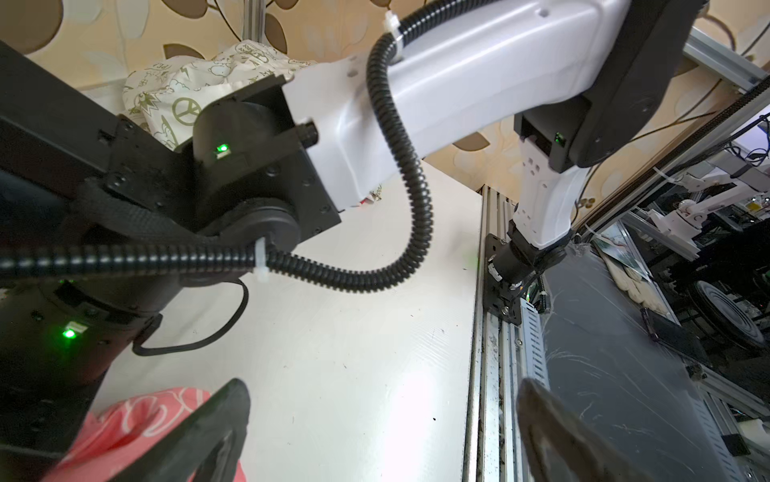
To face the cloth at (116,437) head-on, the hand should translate 18 centimeters left and 10 centimeters down.
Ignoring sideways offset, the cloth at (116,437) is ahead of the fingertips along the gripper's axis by 4 centimeters.
